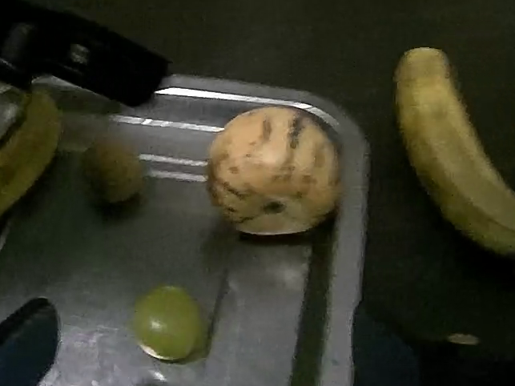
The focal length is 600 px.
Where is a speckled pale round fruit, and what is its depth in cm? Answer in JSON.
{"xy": [273, 172], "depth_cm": 21.8}
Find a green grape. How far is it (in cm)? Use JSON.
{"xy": [171, 322], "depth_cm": 20.8}
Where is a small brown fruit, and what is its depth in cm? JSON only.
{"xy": [113, 170], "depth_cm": 25.6}
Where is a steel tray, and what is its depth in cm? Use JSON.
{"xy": [348, 224], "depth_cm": 23.8}
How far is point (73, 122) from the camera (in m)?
0.31
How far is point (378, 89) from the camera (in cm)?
31.8
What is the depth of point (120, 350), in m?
0.22
